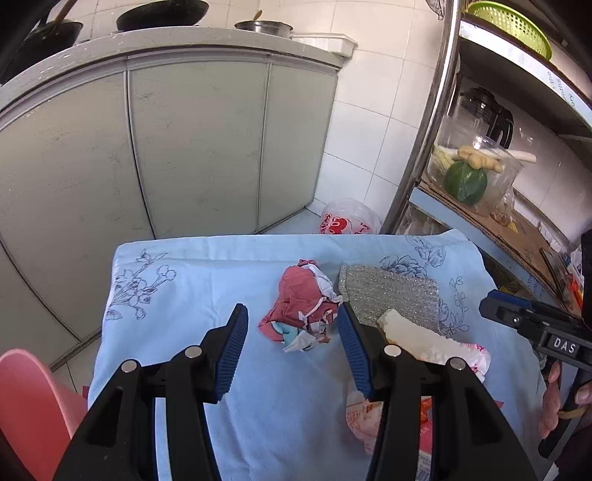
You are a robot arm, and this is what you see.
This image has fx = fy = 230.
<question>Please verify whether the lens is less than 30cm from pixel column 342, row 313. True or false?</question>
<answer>True.</answer>
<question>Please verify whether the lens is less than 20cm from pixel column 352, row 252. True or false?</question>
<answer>False.</answer>
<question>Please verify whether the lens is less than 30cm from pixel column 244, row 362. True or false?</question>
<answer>True.</answer>
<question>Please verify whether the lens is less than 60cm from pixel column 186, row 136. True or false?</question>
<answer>True.</answer>
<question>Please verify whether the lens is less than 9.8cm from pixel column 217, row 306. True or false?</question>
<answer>False.</answer>
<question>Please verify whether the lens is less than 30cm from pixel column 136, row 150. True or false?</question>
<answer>False.</answer>
